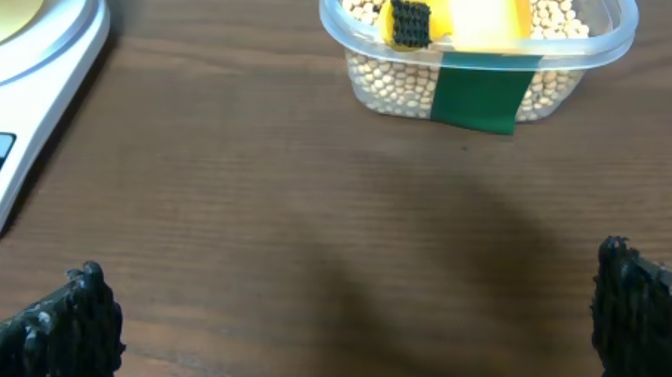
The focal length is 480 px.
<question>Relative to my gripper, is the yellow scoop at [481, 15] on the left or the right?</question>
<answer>right</answer>
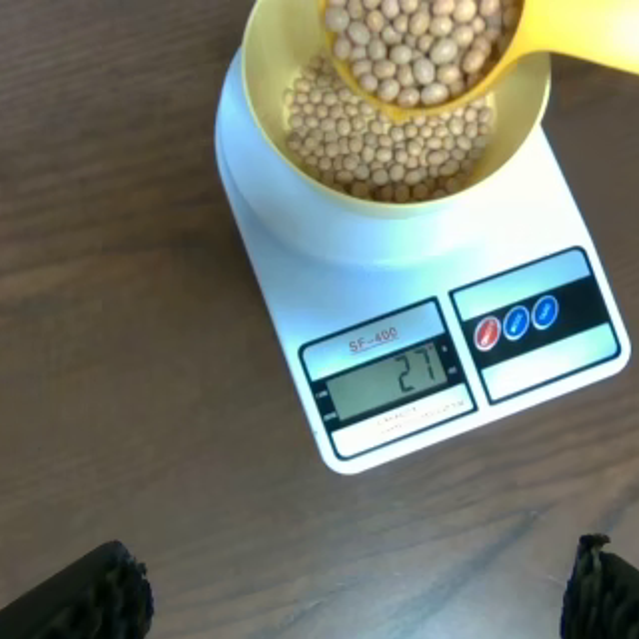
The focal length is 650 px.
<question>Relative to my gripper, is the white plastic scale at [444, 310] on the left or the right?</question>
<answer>right</answer>
